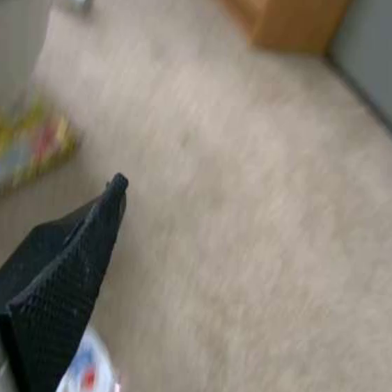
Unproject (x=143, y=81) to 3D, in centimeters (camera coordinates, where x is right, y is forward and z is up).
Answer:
(-8.1, 55.1, 13.6)

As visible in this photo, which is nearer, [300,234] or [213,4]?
[300,234]

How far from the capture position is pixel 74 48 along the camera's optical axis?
21.33 inches

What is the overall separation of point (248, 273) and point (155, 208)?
0.120 m

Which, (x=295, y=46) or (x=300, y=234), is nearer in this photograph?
(x=300, y=234)

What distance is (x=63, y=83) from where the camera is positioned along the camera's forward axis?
0.482m

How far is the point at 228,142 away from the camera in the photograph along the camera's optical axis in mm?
530

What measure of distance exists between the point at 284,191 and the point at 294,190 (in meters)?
0.022

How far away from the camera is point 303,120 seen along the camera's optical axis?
2.202 ft

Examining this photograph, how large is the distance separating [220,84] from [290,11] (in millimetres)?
305

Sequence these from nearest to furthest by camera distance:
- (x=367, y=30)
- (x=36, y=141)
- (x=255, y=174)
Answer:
(x=36, y=141)
(x=255, y=174)
(x=367, y=30)

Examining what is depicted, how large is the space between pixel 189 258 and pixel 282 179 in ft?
0.722

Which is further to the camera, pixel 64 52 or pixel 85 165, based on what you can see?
pixel 64 52

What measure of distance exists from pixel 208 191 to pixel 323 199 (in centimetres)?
20.7

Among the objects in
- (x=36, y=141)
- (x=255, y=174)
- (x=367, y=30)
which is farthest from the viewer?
(x=367, y=30)

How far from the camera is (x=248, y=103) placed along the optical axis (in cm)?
63.1

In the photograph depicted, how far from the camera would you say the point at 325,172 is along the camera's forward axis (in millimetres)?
580

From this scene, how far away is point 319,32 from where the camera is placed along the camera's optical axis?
900 millimetres

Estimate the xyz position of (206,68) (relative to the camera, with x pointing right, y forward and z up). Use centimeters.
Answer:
(2.2, 65.5, 18.4)

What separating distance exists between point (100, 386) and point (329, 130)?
59.0 centimetres

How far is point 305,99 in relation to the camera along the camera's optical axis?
743 mm

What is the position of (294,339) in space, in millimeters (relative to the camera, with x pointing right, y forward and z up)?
(106, 350, -116)

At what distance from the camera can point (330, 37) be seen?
0.937 meters
